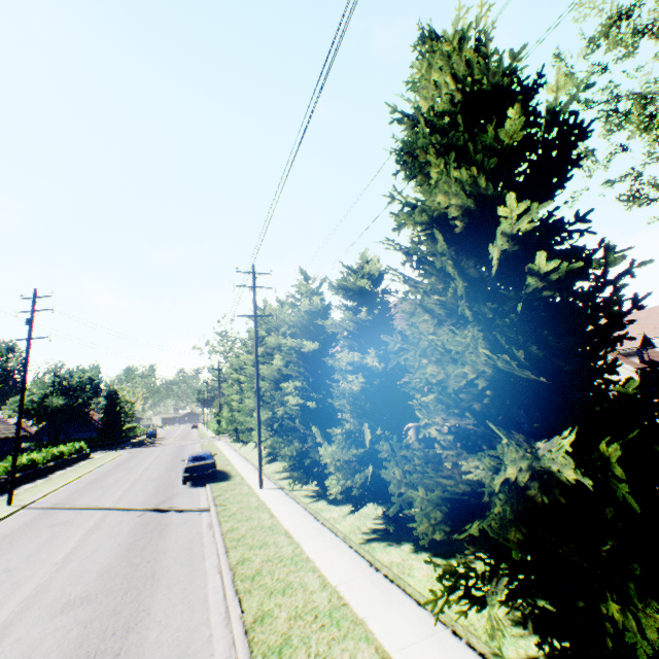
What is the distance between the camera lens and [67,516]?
1468 cm

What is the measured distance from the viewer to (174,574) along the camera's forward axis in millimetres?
8453

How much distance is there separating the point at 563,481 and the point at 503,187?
4756 millimetres

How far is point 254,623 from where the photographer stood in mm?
6043

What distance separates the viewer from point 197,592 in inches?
295

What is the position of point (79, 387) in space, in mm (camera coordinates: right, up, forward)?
(-41869, -9755, 55250)

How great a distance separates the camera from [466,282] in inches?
241

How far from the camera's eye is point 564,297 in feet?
17.0

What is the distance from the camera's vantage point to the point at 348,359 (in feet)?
35.5

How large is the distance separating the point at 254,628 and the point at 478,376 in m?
5.99

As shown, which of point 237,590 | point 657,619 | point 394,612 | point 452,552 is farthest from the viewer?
point 452,552

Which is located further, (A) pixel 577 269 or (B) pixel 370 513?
(B) pixel 370 513

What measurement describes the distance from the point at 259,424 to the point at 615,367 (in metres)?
14.9

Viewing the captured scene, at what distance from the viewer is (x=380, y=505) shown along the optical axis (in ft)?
29.9

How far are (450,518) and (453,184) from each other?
5627mm

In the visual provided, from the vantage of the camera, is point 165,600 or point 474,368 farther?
point 165,600

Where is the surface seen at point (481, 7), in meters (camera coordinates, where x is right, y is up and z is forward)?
(3.27, 6.92, 7.09)

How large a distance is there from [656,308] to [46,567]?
6070cm

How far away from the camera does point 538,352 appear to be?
16.7ft

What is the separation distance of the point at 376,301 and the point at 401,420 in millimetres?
3918

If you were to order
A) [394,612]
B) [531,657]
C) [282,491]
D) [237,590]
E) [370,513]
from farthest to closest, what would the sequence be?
[282,491] > [370,513] > [237,590] > [394,612] > [531,657]

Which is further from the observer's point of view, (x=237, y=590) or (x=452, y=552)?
(x=452, y=552)

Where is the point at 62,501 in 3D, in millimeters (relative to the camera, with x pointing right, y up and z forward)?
(-14280, -9217, 17609)
